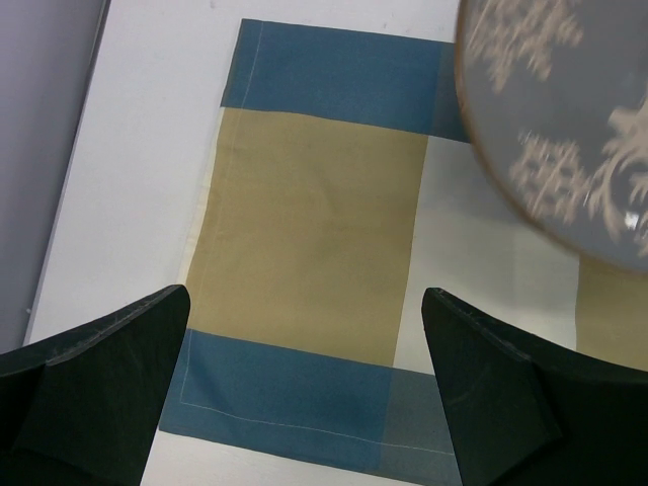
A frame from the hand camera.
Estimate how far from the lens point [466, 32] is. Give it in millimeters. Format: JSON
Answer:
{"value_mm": 170}
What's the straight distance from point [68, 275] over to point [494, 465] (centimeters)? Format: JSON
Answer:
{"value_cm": 36.4}
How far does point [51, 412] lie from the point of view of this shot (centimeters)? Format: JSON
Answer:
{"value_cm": 7.5}
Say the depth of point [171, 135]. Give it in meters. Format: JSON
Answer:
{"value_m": 0.352}
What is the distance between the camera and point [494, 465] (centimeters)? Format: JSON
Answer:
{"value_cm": 8.9}
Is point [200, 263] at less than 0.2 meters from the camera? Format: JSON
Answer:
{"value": false}
